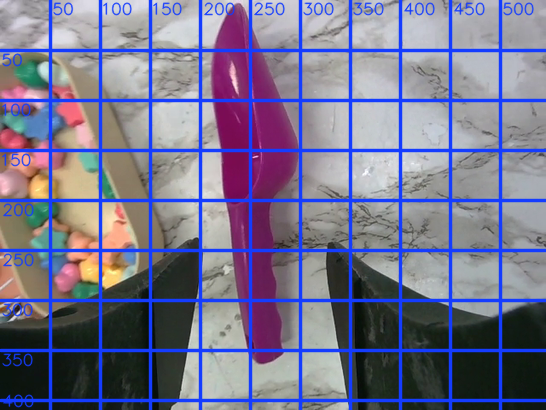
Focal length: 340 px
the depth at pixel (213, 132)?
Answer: About 0.254 m
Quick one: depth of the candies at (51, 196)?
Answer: About 0.265 m
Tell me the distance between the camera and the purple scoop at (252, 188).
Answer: About 0.210 m
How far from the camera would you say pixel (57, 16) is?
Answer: About 0.275 m
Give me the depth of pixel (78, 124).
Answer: About 0.242 m
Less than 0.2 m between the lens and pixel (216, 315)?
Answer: No
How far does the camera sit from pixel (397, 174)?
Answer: About 0.232 m
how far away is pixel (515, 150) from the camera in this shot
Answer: About 0.218 m
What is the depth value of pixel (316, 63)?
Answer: About 0.239 m
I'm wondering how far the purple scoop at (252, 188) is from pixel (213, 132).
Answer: About 0.071 m
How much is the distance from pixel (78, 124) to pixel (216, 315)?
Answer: About 0.175 m
